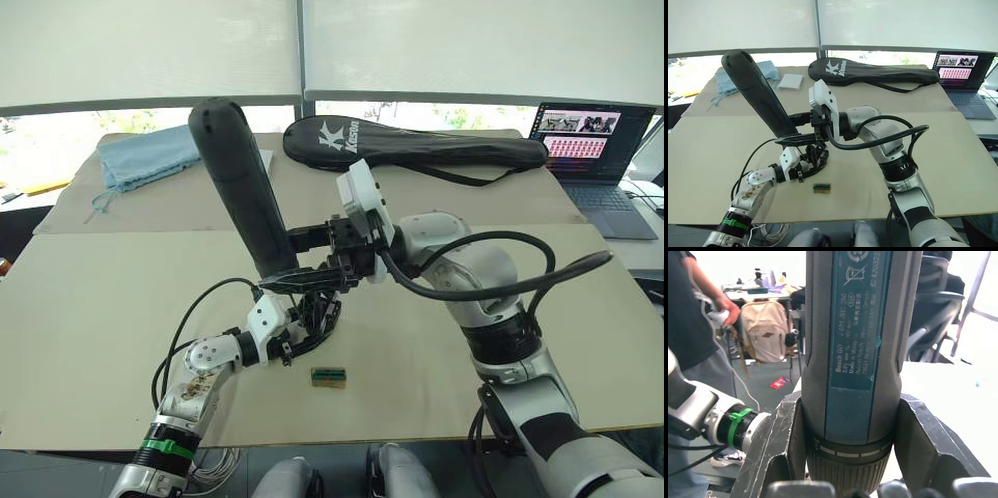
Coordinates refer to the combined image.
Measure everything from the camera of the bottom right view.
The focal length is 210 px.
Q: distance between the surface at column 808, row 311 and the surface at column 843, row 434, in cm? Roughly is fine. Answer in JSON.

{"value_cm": 4}

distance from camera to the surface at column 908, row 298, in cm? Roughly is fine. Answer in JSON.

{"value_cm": 6}

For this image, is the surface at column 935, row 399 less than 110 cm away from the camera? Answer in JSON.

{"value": true}

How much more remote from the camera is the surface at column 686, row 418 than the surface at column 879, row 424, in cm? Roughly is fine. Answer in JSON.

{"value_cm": 18}

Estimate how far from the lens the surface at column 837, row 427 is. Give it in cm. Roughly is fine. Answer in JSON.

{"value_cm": 7}

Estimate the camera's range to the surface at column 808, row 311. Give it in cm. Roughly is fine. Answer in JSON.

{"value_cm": 6}

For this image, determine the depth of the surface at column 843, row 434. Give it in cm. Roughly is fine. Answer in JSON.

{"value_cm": 7}

